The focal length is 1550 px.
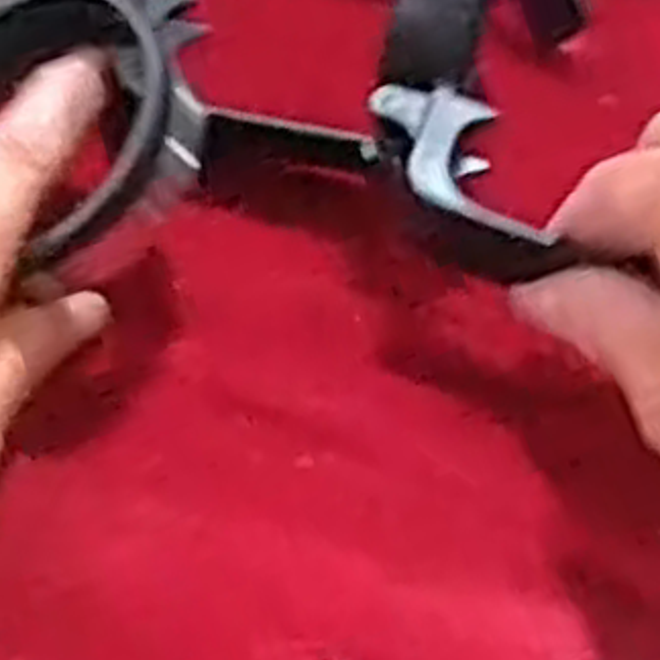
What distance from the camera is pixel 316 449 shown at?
34.4cm

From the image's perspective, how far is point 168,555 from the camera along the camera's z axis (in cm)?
32.8

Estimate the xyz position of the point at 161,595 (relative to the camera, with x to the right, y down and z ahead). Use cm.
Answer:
(-3.5, 5.4, 32.3)

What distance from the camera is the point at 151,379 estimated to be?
0.350 metres

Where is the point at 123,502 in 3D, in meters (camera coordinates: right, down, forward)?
(-0.044, 0.036, 0.334)

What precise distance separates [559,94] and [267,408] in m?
0.135

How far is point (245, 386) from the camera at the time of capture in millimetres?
351

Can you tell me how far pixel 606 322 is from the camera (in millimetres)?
319

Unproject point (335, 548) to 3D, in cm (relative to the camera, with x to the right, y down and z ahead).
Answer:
(0.1, 4.6, 33.3)

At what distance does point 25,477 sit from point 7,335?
31 millimetres

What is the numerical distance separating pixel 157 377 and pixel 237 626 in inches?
2.37

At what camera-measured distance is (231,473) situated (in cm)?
34.1

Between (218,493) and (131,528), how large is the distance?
2.0 cm

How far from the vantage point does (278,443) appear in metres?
0.345

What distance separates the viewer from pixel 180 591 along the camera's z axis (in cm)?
32.4

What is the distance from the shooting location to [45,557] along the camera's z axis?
0.324 m

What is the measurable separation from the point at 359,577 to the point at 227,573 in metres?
0.027
